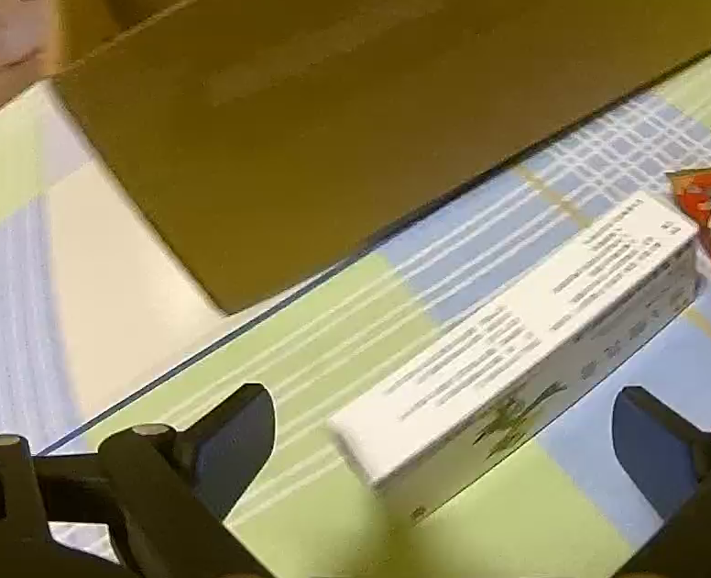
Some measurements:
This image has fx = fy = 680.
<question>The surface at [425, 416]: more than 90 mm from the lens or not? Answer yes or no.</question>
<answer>yes</answer>
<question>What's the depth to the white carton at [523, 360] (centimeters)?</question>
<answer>About 18.7 cm from the camera.</answer>
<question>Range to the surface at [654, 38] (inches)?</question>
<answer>10.2 in, roughly.</answer>
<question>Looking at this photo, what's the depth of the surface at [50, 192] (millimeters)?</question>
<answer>Estimated at 377 mm.</answer>
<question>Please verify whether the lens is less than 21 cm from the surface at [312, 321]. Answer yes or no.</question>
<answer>no</answer>
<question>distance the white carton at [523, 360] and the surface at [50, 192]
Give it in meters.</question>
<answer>I get 0.307 m.</answer>
